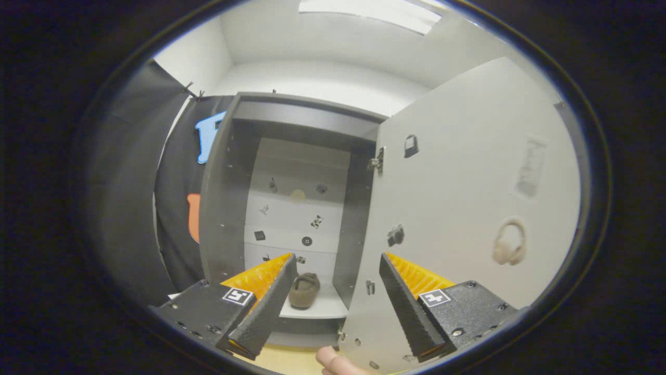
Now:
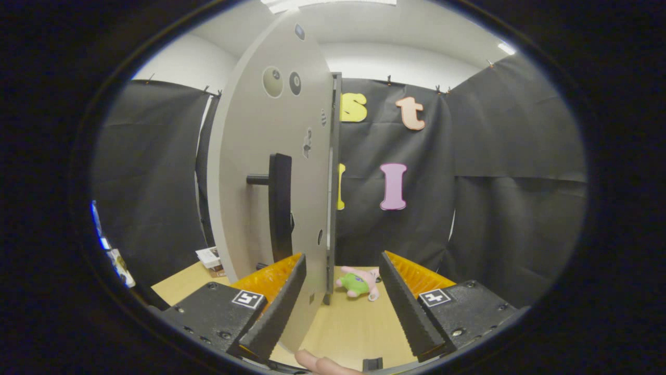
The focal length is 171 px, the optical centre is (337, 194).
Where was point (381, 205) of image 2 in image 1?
hidden
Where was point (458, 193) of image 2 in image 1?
hidden
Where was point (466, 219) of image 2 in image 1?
hidden
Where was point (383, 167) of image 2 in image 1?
hidden
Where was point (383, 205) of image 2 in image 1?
hidden
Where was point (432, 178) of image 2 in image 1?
hidden
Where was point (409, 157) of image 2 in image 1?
hidden
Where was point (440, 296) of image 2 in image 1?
on the gripper
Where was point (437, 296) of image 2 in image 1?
on the gripper
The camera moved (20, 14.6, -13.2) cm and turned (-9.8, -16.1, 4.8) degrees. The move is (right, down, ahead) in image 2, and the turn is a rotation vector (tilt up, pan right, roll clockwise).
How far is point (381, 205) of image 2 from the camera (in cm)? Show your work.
Same point in image 1: hidden, so can't triangulate
Depth by eye ≈ 97.0 cm
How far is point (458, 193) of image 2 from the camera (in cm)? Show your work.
Same point in image 1: hidden, so can't triangulate
Depth by eye ≈ 90.3 cm
